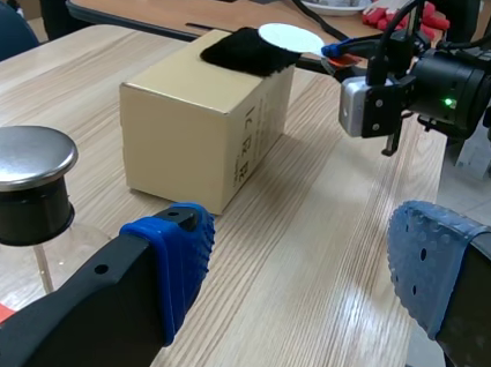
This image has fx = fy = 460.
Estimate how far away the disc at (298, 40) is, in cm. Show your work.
True size ≈ 6.6 cm
Opposite edges: (257, 30), (322, 46)
Size in the image = √((322 - 257)² + (46 - 30)²) = 67 px
Distance = focal length · true size / size in the image = 460 · 6.6 / 67 = 45.3 cm
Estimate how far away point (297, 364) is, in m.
0.298
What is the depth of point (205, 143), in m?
0.360
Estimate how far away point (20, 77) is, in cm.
57.5
